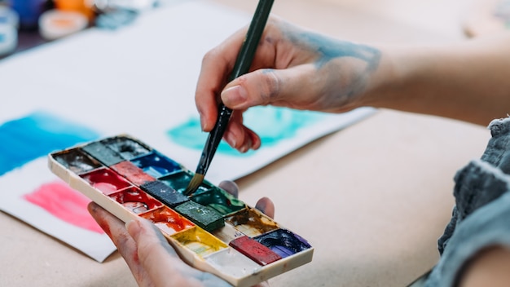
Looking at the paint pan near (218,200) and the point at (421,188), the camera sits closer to the paint pan near (218,200).
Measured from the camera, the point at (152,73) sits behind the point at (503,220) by 13.8 inches.
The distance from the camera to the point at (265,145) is 28.1 inches.
